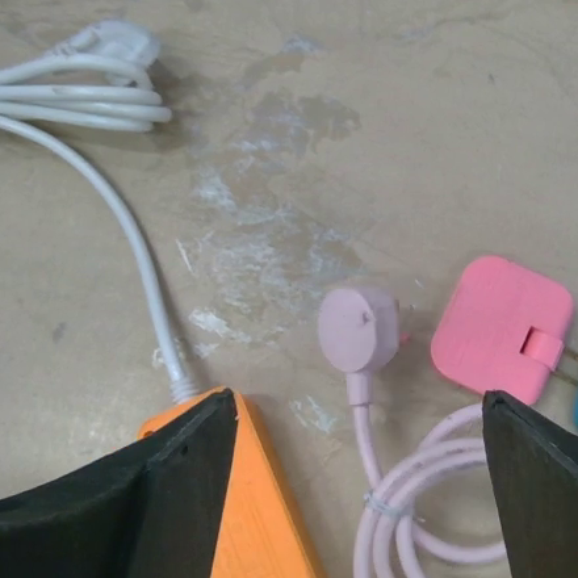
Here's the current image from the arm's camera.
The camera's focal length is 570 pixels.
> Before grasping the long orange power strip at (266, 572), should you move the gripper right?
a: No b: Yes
a
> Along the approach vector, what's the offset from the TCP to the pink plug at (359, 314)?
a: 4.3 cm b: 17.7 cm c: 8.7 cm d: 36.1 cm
c
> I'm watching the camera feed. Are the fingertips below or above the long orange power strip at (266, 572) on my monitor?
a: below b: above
b
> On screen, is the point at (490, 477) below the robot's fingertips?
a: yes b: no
a
